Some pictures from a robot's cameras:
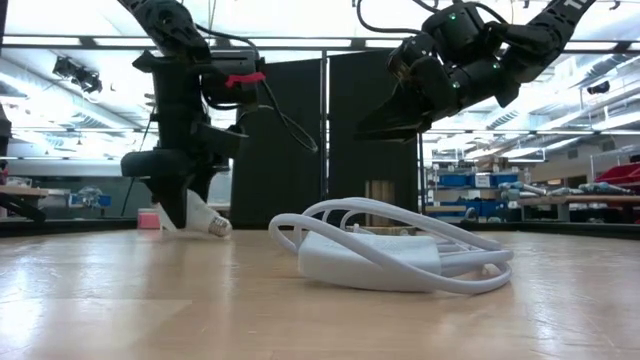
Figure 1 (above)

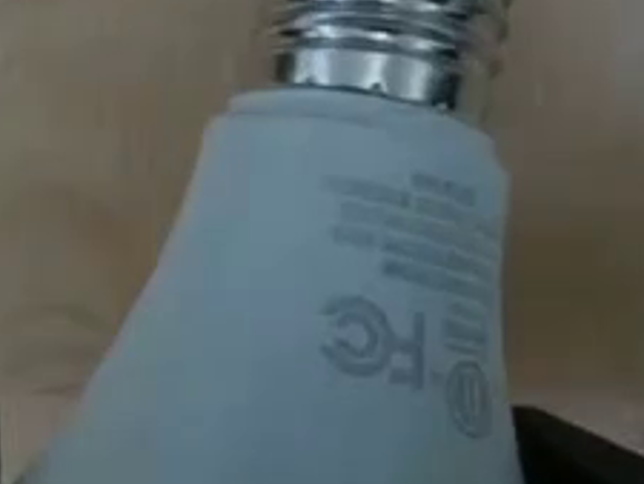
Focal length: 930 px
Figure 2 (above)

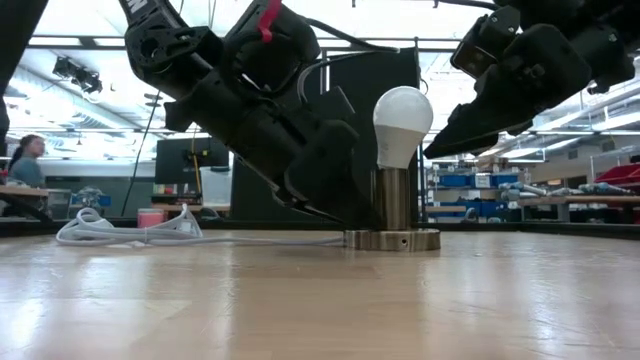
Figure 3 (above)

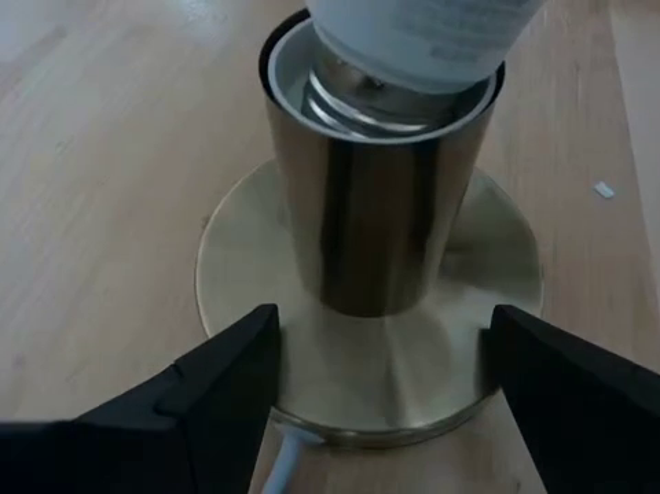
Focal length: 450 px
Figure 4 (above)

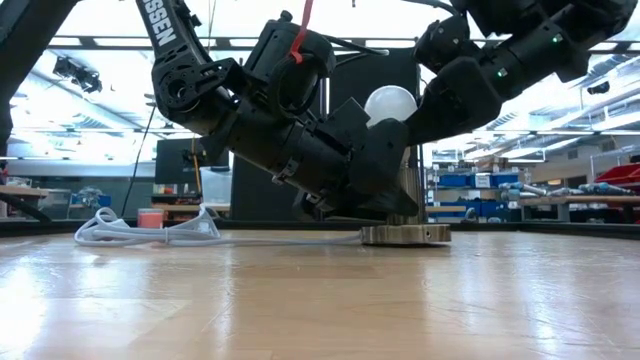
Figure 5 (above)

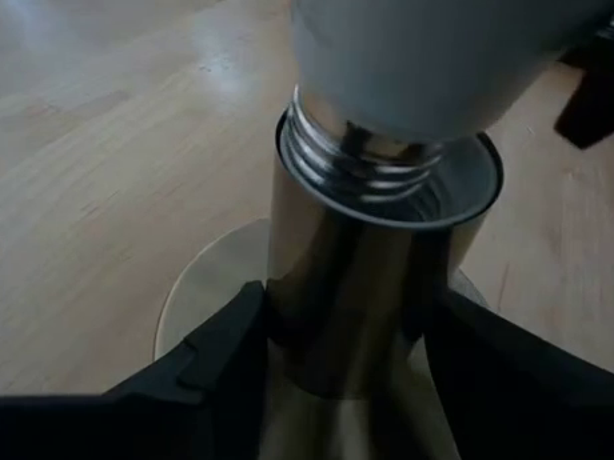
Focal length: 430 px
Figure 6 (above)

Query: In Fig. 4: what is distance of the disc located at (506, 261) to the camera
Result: 12.9 cm.
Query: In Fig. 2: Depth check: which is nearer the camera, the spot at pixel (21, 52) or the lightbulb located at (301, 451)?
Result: The lightbulb located at (301, 451).
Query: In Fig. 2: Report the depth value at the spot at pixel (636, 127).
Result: 11.5 cm.
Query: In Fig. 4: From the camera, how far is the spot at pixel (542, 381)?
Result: 8.2 cm.
